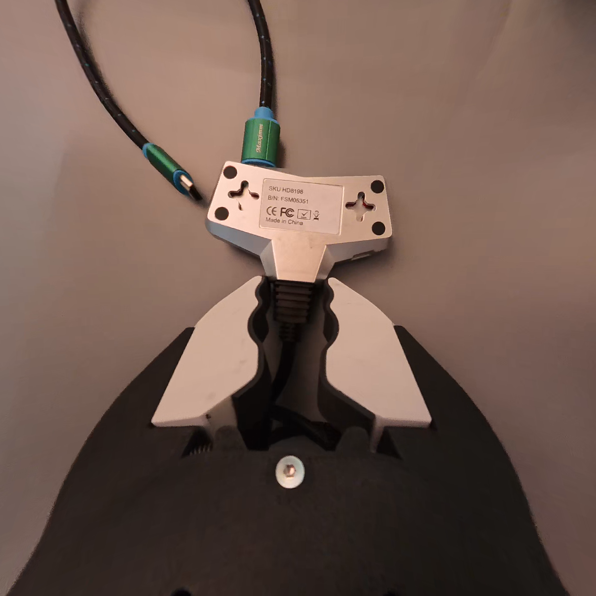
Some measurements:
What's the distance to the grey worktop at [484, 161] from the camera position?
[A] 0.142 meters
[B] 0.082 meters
A
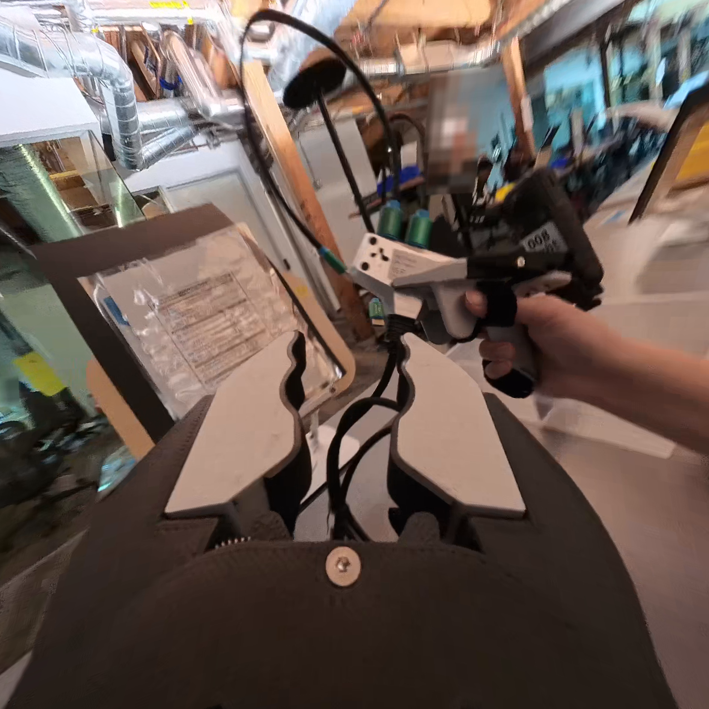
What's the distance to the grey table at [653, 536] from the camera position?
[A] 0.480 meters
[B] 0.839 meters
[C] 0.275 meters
C
